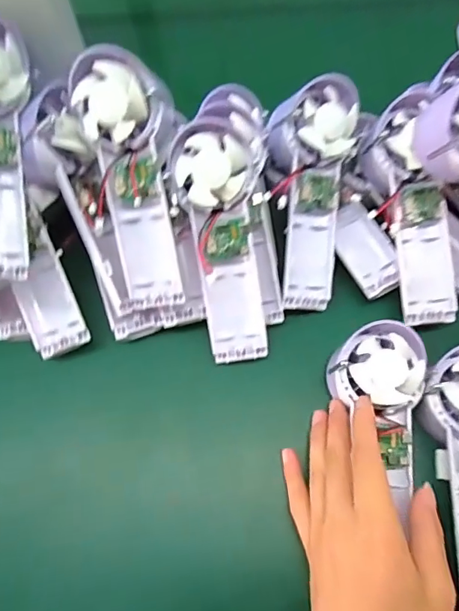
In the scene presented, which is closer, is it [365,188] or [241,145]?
[241,145]

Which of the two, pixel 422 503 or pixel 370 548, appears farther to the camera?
pixel 422 503

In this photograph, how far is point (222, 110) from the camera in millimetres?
366

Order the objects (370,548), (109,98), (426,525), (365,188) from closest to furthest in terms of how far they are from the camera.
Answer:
(370,548), (426,525), (109,98), (365,188)

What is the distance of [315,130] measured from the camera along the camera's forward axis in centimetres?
36.1

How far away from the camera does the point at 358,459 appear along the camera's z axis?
0.954 feet

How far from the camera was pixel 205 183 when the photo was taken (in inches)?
13.05

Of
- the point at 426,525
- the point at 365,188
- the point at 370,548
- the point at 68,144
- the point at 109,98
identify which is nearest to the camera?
the point at 370,548

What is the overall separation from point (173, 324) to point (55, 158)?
5.96 inches

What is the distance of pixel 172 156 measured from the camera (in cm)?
33.3

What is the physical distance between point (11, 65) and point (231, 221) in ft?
0.602

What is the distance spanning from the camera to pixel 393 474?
0.326 meters

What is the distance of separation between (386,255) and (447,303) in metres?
0.061

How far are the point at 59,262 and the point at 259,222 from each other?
0.531 ft

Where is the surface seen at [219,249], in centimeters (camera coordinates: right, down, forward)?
(-0.7, -4.2, 35.4)

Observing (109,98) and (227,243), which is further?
(227,243)

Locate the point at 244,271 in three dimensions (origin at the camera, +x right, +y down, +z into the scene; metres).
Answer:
(0.012, -0.026, 0.368)

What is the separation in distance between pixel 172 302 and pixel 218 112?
0.150 metres

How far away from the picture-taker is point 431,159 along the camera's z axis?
0.347 meters

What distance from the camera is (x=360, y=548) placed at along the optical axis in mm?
258

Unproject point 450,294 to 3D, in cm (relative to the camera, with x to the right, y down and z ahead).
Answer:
(17.4, -0.9, 37.4)

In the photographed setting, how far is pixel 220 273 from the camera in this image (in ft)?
1.193

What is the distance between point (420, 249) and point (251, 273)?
140mm
